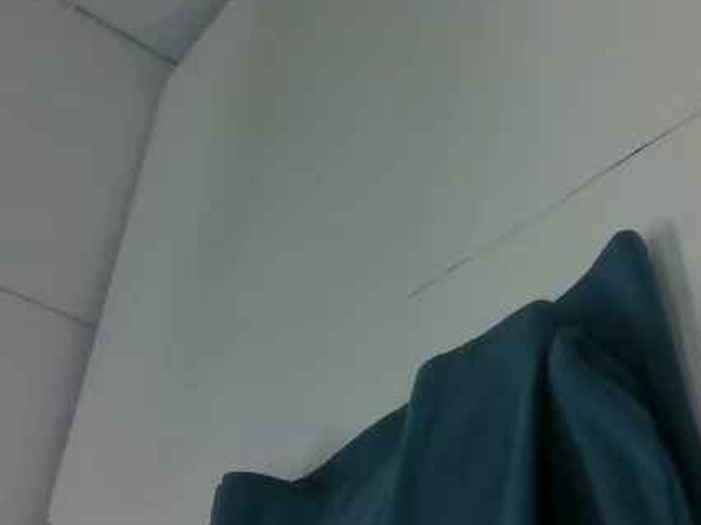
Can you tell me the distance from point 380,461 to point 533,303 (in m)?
0.12

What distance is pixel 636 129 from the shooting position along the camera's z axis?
1.400ft

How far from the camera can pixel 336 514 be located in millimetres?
486

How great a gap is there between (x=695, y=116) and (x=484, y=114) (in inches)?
6.02

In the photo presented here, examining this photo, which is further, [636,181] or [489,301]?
[489,301]

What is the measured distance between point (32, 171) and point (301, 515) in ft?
2.24

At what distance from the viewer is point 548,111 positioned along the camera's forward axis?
1.602 ft

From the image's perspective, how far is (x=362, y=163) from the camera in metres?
0.64

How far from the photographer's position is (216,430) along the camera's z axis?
0.66 meters

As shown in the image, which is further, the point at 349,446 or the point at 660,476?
the point at 349,446

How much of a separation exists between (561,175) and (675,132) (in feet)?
0.21

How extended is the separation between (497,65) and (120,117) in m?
0.71

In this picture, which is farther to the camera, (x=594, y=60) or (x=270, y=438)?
(x=270, y=438)

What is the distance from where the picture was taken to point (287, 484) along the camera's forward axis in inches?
20.57

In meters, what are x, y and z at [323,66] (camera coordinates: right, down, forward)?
(-0.021, -0.154, 0.784)

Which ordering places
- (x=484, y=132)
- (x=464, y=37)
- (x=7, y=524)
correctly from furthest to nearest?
(x=7, y=524) → (x=464, y=37) → (x=484, y=132)

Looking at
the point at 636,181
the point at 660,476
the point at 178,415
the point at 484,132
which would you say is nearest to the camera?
the point at 660,476

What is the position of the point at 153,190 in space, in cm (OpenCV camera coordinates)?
(-21.3, -7.8, 106.8)

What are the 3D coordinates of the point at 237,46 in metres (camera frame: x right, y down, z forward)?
(-0.116, -0.222, 1.024)

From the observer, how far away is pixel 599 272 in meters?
0.40

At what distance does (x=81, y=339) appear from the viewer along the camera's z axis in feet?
3.36

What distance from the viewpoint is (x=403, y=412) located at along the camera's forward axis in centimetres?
48.1

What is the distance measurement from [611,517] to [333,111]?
464 mm
